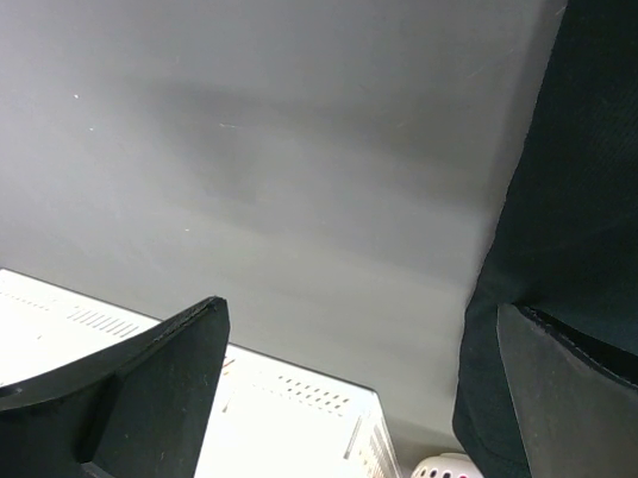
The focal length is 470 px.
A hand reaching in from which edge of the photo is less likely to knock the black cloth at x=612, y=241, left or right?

Left

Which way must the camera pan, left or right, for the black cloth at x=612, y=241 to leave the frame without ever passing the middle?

Left

